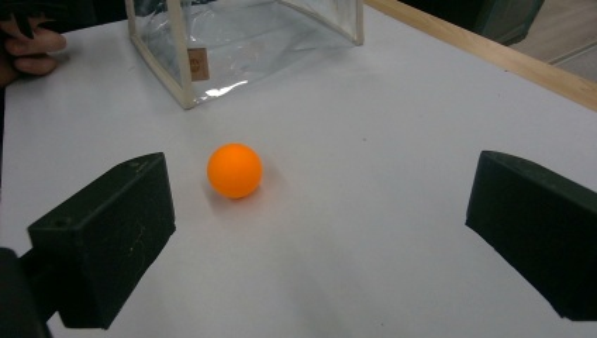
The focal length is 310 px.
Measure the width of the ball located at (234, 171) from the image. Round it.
~4cm
